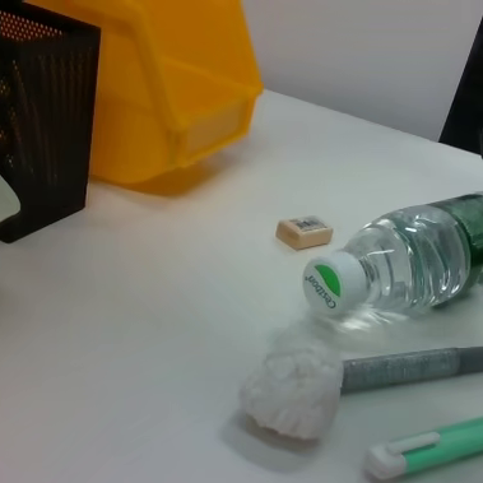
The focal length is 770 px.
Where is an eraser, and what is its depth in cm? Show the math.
Position in the image: (302, 232)
Endpoints: (277, 236), (331, 230)
Size in the image = √((331 - 277)² + (236 - 230)²) = 54 px
Real size ≈ 3.7 cm
Depth = focal length · real size / size in the image = 770 · 3.7 / 54 = 52.8 cm
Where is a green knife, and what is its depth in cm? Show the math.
Position in the image: (461, 442)
Endpoints: (457, 423), (466, 456)
Size in the image = √((466 - 457)² + (456 - 423)²) = 34 px
Real size ≈ 1.5 cm
Depth = focal length · real size / size in the image = 770 · 1.5 / 34 = 34.0 cm
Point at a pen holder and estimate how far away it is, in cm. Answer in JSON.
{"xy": [3, 108], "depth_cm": 39.2}
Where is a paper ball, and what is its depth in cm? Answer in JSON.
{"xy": [292, 389], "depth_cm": 32.0}
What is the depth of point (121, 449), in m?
0.31
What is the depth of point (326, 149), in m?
0.69
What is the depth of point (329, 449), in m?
0.34
